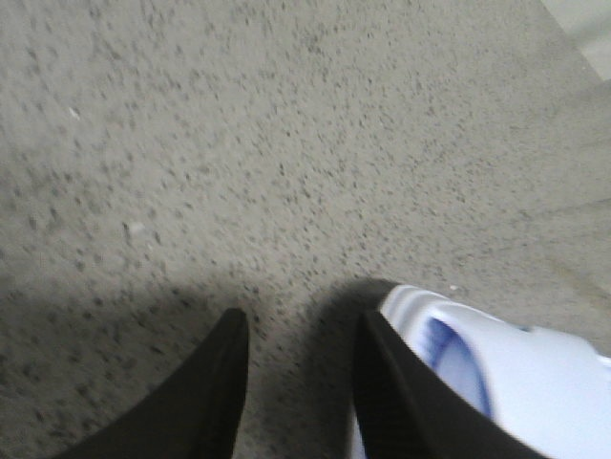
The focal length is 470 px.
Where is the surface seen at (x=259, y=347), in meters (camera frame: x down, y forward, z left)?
(0.046, 0.159, 0.016)

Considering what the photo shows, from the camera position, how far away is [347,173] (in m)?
0.209

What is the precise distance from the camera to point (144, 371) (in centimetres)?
13.3

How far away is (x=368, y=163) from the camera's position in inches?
8.70

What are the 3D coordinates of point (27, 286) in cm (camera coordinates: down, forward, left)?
(1.9, 11.9, 7.0)

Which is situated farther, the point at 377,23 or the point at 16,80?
the point at 377,23

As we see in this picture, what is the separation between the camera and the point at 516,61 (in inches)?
14.62

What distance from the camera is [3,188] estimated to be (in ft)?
0.394

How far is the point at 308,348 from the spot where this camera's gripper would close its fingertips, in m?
0.059

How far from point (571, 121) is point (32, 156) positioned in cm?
43.8

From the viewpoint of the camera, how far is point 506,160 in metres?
0.320

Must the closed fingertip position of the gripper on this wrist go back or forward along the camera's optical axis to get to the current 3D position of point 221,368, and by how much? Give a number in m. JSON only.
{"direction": "back", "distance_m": 0.032}

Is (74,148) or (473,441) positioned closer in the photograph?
(473,441)

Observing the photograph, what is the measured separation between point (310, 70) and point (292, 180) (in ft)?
0.180

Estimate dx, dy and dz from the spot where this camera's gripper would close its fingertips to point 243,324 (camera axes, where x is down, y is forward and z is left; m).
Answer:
(-0.008, -0.012, 0.013)

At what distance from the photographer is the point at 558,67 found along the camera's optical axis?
437 millimetres

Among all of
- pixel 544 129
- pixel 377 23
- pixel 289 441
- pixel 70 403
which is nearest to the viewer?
pixel 70 403

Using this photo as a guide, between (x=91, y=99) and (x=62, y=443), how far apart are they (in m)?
0.093

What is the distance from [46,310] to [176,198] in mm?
49

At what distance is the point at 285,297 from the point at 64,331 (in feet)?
0.241

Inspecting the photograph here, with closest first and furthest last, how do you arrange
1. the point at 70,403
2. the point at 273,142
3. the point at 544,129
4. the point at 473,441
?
1. the point at 473,441
2. the point at 70,403
3. the point at 273,142
4. the point at 544,129

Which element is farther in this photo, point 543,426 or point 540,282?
point 540,282

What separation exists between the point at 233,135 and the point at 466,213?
0.155 m

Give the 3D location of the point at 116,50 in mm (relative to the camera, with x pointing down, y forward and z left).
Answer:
(-50, 149, 60)

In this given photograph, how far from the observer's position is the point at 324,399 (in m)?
0.172

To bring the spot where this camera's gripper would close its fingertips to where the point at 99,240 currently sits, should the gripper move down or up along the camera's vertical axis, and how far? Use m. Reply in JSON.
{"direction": "up", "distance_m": 0.025}

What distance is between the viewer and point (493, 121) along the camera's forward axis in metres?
0.319
